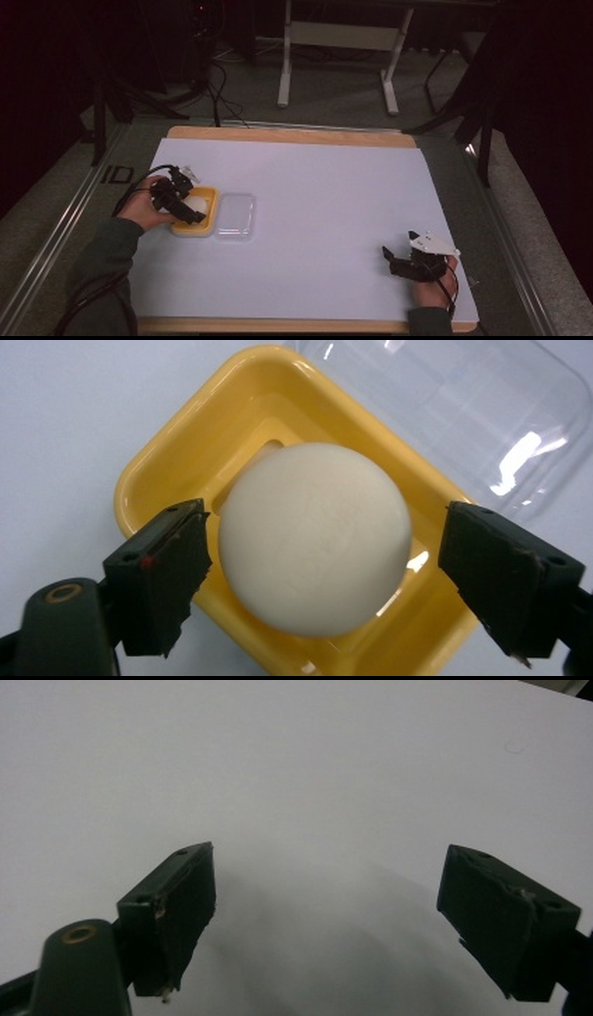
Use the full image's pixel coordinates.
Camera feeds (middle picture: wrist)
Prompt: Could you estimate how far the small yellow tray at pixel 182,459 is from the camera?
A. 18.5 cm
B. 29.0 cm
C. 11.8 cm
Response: C.

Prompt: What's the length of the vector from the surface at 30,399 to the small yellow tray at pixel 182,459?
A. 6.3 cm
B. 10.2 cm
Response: B.

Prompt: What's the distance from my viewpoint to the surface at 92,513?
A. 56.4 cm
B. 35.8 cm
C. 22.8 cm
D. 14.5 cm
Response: D.

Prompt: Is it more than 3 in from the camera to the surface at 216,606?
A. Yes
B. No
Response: A.

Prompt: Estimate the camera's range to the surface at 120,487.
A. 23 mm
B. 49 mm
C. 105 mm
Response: C.

